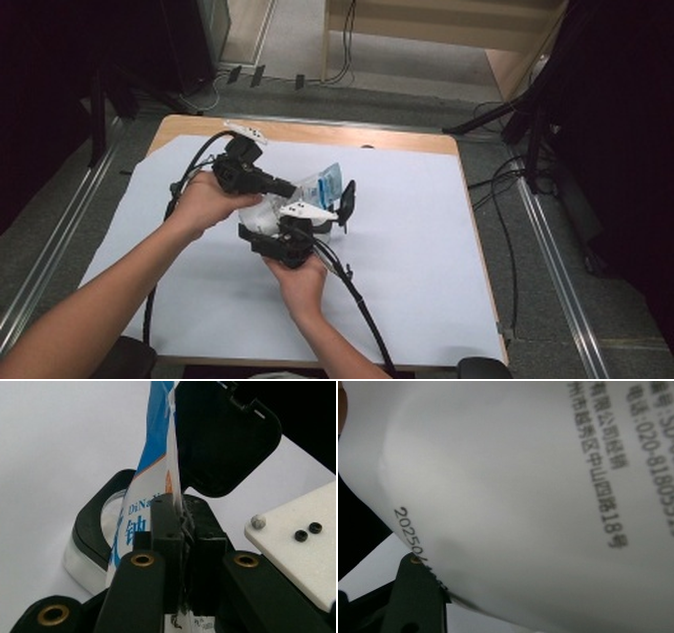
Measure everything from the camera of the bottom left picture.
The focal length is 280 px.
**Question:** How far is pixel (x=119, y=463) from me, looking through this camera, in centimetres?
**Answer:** 31.1 cm

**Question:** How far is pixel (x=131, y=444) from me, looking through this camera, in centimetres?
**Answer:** 33.3 cm

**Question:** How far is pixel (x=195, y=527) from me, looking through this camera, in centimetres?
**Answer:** 8.7 cm

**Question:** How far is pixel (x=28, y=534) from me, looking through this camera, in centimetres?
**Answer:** 23.0 cm

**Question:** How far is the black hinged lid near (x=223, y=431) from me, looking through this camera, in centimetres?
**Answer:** 18.4 cm

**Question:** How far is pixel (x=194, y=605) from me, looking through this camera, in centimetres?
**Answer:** 8.4 cm

